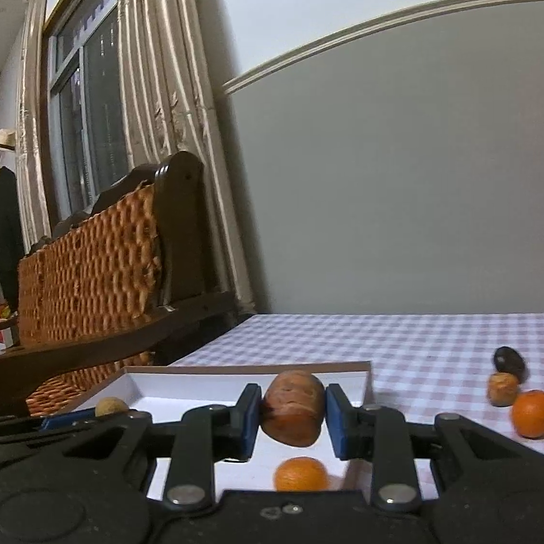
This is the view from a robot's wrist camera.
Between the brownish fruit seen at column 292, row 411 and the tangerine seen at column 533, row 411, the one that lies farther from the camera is the tangerine.
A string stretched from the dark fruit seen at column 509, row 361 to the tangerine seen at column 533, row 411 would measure 0.095 m.
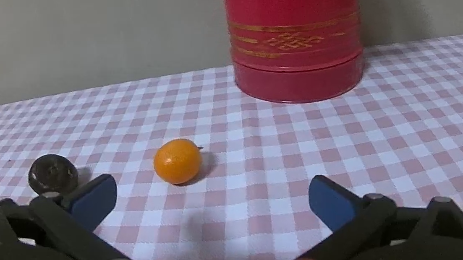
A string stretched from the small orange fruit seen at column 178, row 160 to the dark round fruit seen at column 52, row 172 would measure 0.104 m.
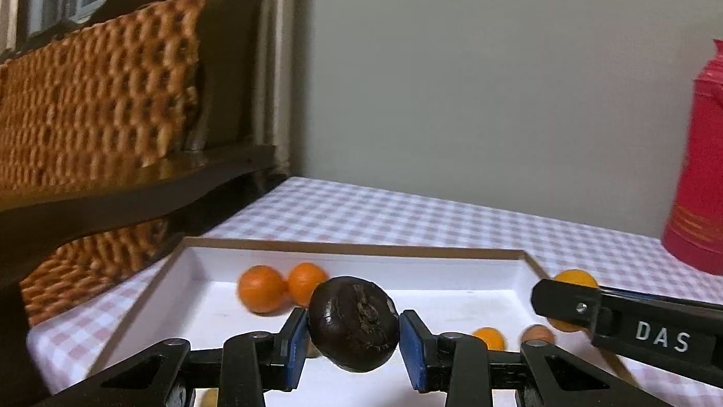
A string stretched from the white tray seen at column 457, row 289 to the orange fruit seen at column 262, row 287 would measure 0.172 m.
